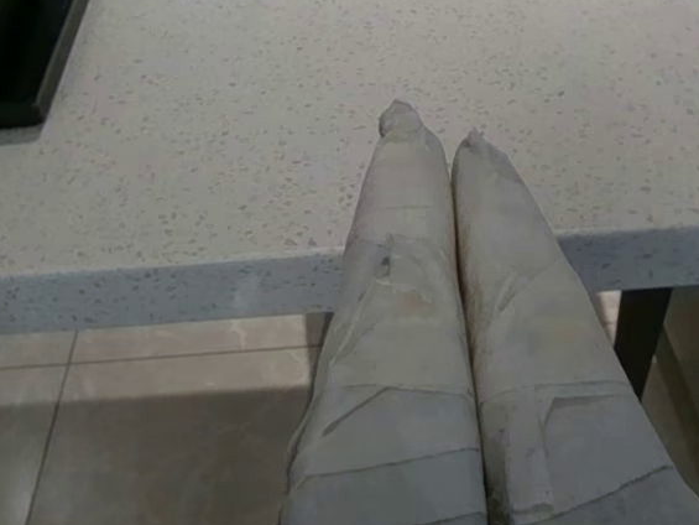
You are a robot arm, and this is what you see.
> Give the 3D distance separating the counter seen at (574, 17) and the point at (73, 452). Round it.
I get 117 centimeters.
> How far are the point at (236, 448) and the point at (105, 388) from each other? Round it.
Roughly 28 centimeters.
> The point at (73, 452) and the counter seen at (574, 17): which one is nearer to the camera?
The counter seen at (574, 17), by the look of it.
> Looking at this photo, is the point at (471, 17) or the point at (236, 448) farther from where the picture was taken?
The point at (236, 448) is farther.
